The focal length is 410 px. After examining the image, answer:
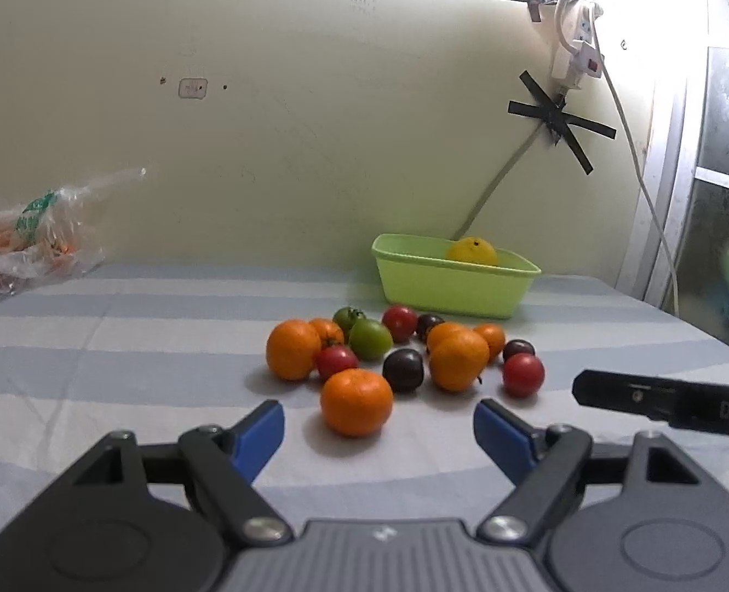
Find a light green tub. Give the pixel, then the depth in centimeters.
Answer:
(452, 287), 38.2 centimeters

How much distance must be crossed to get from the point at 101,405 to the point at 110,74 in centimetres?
39.7

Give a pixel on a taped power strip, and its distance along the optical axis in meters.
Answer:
[578, 46], 0.427 meters

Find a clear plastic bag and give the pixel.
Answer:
(9, 243)

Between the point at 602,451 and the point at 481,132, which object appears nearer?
the point at 602,451

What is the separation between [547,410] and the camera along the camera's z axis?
24.6 centimetres

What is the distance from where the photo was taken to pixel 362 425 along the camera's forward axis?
0.657ft

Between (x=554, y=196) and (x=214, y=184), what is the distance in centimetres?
49.8

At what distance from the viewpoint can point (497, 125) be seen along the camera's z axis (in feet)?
1.704

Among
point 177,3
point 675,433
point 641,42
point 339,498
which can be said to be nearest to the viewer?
point 339,498

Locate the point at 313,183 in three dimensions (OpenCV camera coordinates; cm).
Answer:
(-6.3, -14.0, 48.9)

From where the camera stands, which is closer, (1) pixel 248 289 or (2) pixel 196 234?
(1) pixel 248 289

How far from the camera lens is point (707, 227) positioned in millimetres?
532

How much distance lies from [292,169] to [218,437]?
426 millimetres

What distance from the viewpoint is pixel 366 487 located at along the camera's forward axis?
175 mm

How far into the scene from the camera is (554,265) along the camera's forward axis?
63.4cm

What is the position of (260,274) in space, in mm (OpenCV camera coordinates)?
(-122, -25, 469)

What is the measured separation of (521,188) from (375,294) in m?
0.305

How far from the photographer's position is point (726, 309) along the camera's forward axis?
0.502m

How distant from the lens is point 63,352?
9.39 inches
